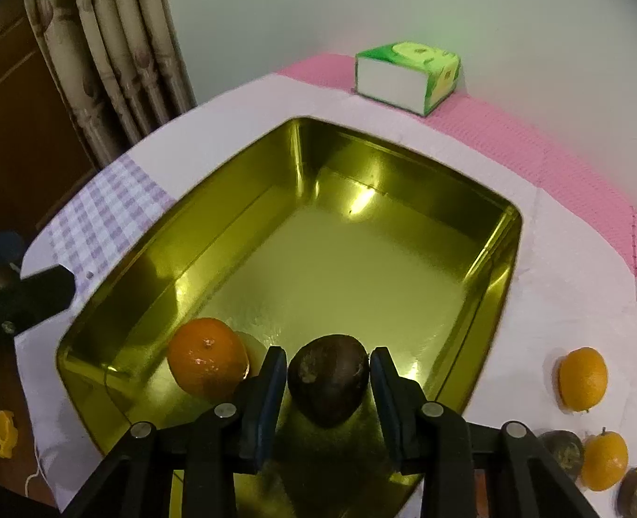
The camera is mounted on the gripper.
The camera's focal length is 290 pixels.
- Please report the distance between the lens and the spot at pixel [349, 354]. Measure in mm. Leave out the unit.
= 117
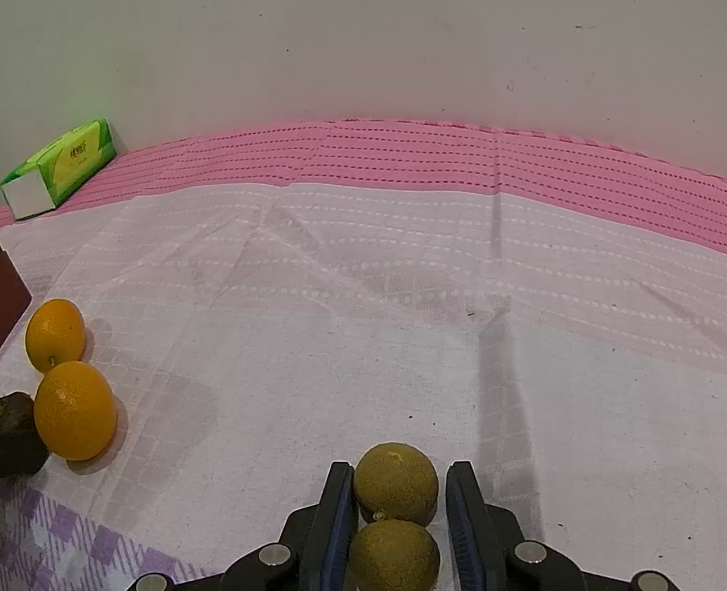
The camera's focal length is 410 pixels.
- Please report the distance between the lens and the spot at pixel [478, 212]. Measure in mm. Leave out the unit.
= 238
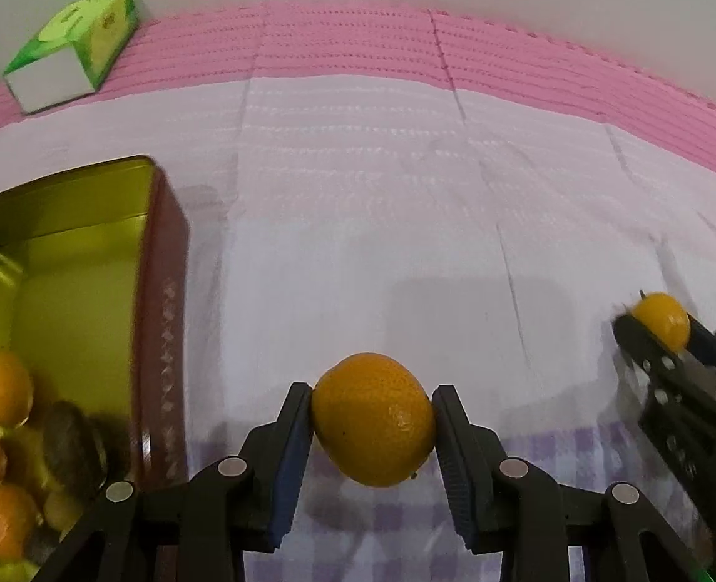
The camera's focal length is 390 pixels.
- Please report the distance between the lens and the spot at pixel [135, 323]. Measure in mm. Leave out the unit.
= 121
